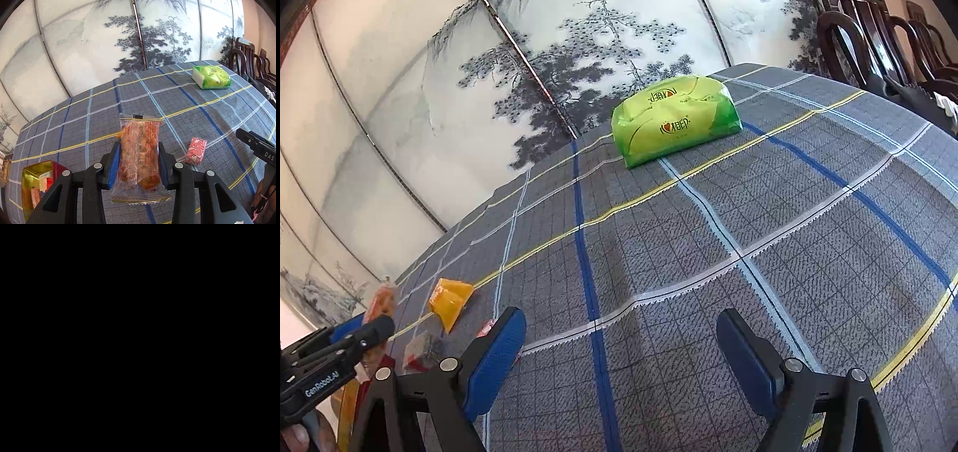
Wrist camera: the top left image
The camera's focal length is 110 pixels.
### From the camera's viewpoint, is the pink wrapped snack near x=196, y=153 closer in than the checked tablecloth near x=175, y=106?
Yep

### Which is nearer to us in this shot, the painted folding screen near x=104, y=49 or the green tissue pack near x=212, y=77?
The green tissue pack

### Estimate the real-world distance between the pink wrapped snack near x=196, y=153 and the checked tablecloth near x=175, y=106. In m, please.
Around 0.152 m

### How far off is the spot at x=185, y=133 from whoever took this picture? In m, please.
Around 0.226 m

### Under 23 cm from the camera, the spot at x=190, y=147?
Yep

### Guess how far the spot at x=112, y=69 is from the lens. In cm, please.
Around 57.1 cm

